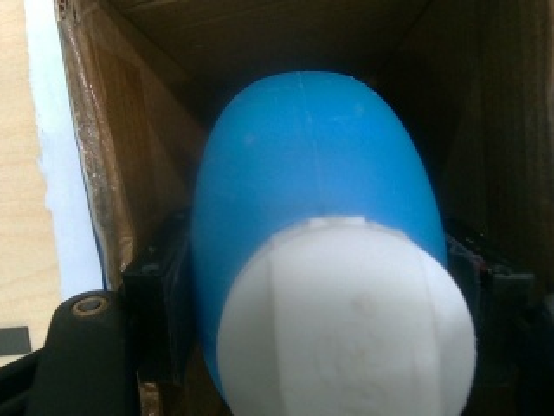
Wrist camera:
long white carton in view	no
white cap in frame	yes
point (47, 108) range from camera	10.0 inches
